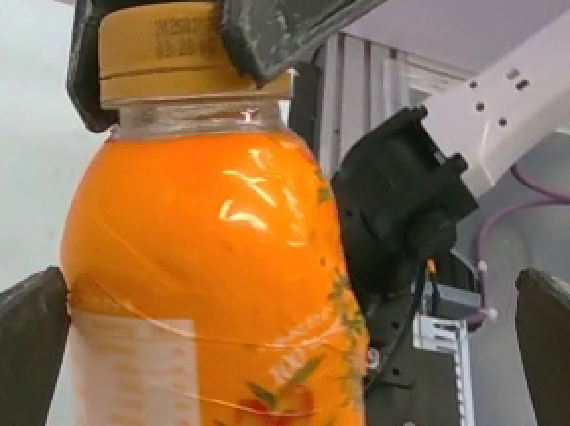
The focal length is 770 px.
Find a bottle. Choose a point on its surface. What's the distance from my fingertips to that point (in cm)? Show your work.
Where the fingertips would meet: at (288, 291), depth: about 14.9 cm
Bottle: at (219, 342), depth: about 13.8 cm
Forward = object depth - fingertip depth = 13.8 - 14.9 = -1.1 cm
Right of the fingertips: about -1.2 cm
Down from the fingertips: about 0.8 cm
Distance = sqrt(forward^2 + right^2 + down^2) = sqrt((-1.1)^2 + (-1.2)^2 + 0.8^2) = 1.8 cm
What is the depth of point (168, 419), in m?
0.140
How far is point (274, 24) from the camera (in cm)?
14.6
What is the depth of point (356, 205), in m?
0.524
